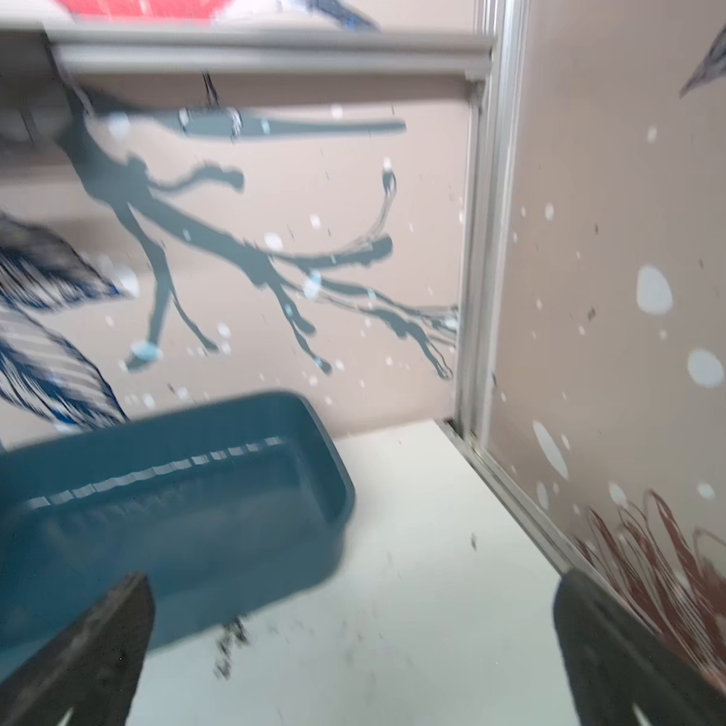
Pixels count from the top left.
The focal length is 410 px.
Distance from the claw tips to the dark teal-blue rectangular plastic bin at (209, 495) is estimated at 16.0 in.
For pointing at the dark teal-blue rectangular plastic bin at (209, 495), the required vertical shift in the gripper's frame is down.
